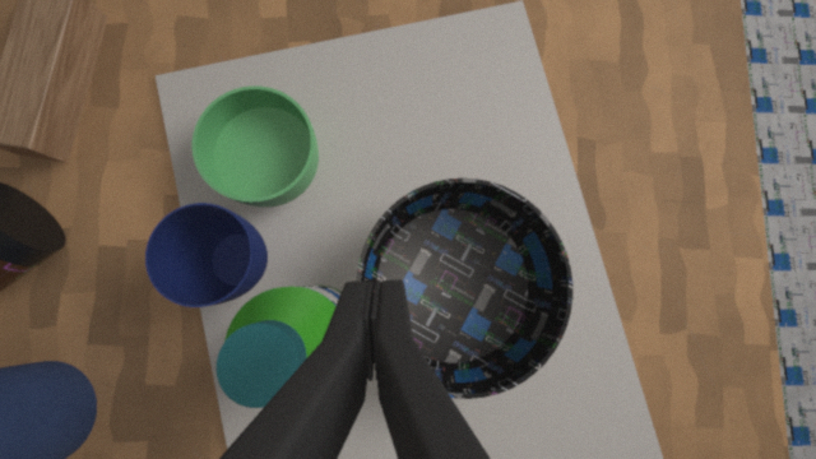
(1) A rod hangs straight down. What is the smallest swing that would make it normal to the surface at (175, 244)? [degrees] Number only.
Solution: 85
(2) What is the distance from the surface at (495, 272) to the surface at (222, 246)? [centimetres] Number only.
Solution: 19.0
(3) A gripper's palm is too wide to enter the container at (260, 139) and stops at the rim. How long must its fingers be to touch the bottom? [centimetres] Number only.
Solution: 2.5
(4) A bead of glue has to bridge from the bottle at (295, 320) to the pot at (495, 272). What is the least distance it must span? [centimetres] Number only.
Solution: 0.6
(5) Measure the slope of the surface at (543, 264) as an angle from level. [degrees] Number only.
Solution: 79
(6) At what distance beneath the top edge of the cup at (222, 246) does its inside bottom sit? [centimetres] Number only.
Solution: 5.9
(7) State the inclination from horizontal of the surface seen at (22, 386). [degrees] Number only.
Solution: 87
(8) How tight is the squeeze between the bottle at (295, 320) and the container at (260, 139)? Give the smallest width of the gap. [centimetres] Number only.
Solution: 5.8
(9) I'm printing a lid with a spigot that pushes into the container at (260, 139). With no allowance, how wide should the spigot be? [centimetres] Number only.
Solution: 7.2
